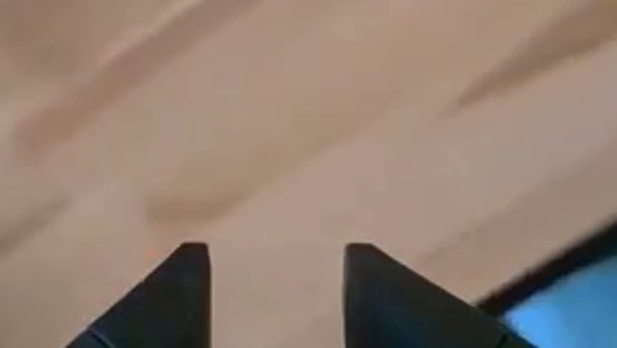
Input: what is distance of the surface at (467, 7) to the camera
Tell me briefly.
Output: The camera is 30.0 cm from the surface at (467, 7).
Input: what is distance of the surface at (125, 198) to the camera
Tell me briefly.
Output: The camera is 29.1 cm from the surface at (125, 198).
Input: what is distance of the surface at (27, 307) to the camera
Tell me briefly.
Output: The camera is 30.3 cm from the surface at (27, 307).
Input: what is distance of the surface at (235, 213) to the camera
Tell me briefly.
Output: The camera is 31.4 cm from the surface at (235, 213).
